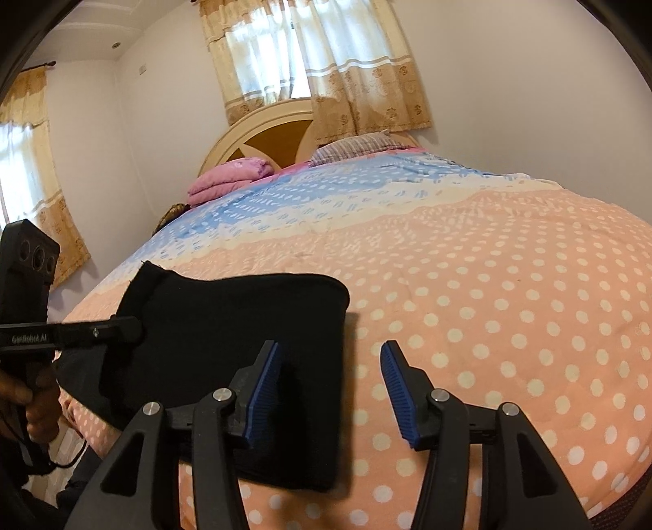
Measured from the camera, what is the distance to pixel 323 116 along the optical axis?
1480 mm

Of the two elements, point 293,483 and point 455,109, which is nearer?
point 293,483

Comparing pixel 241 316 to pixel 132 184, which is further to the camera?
pixel 132 184

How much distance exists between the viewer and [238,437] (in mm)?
62

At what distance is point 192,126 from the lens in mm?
1591

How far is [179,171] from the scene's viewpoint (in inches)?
70.81

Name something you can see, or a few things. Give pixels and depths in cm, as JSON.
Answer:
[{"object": "quilted spread", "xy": [509, 285], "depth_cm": 13.8}, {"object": "folded pink blanket", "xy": [228, 179], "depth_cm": 141.7}, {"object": "checked lilac pillow", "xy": [359, 147], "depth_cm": 137.1}]

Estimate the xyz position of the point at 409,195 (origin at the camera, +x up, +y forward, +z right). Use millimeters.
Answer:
(173, 467, 164)

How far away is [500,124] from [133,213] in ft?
9.963

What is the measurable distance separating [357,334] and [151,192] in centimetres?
261.5

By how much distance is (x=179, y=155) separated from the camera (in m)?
1.719

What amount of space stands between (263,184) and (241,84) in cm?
103.4

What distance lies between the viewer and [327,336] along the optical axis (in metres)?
0.145

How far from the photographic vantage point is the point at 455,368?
0.386ft

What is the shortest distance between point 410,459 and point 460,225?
25.1 cm

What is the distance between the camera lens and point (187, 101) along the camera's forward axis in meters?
1.458

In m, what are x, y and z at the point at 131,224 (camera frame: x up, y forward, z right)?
(0.497, 1.677, -1.730)
